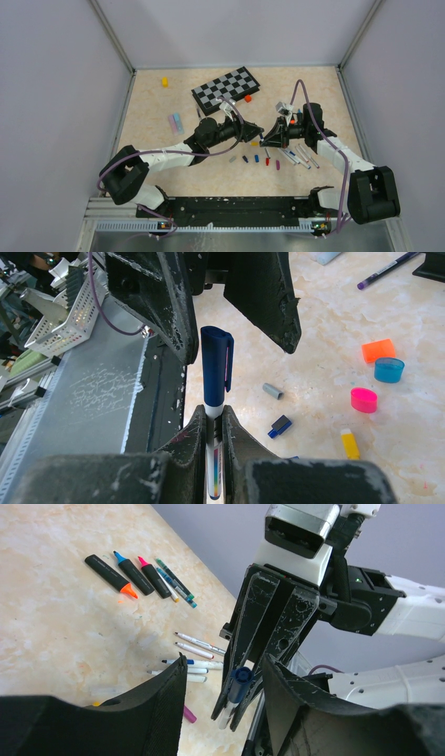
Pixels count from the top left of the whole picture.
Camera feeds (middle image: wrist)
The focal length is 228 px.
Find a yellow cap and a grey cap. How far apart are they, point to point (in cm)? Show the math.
Yellow cap: pixel (349, 443), depth ≈ 24.4 cm
Grey cap: pixel (272, 391), depth ≈ 32.2 cm
Offset in the image plane ≈ 8.5 cm
Depth offset = 32.2 - 24.4 = 7.8 cm
Total distance = √(offset in the image plane² + depth offset²) = √(8.5² + 7.8²) = 11.5 cm
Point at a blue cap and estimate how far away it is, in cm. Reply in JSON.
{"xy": [280, 426], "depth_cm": 28.8}
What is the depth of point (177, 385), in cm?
43.0
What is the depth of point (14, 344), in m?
2.703
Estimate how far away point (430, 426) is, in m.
0.227
